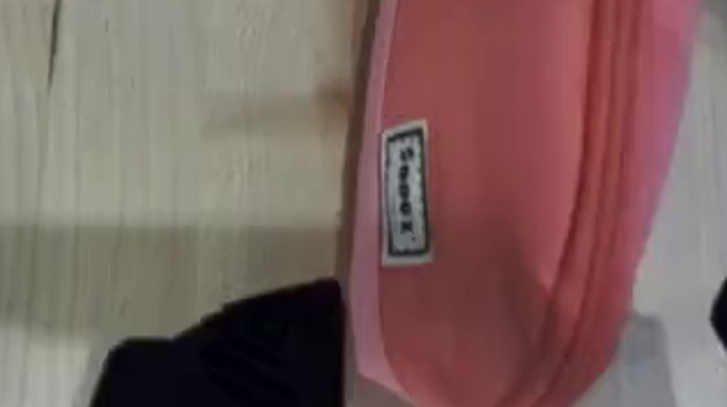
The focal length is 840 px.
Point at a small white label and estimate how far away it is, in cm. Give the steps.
Position in the image: (403, 192)
Edge pixels: (407, 123), (407, 263)
Apparent size = 263 - 123 = 140 px
Physical size ≈ 3.7 cm
Depth = focal length · physical size / apparent size = 840 · 3.7 / 140 = 22.2 cm
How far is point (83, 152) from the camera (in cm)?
24.7
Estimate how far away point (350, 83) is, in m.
0.27
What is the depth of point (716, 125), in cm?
29.2
